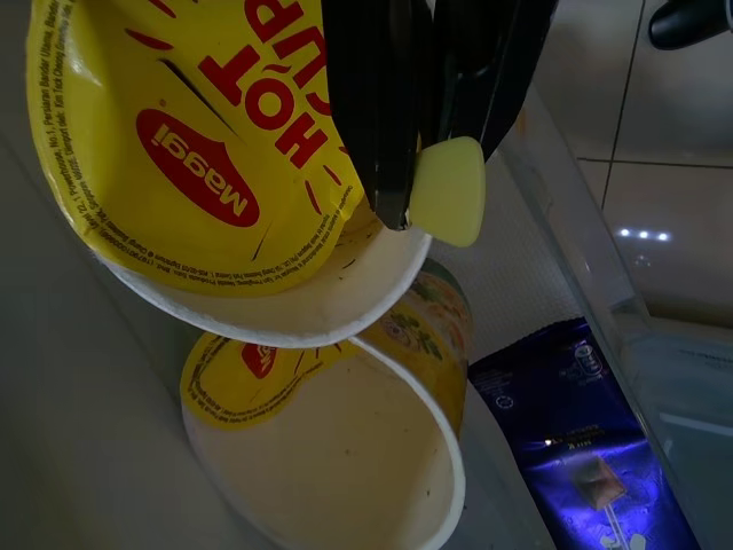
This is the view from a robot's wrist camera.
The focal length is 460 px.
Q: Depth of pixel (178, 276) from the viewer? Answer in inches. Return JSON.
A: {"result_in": 4.2}
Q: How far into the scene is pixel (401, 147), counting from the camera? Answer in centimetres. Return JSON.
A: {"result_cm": 7.5}
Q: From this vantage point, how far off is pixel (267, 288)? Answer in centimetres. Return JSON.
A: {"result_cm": 12.4}
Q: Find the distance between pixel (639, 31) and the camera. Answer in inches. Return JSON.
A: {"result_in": 26.4}
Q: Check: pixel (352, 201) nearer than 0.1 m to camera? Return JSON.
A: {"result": false}
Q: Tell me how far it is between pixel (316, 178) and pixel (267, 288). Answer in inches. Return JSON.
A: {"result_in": 1.3}
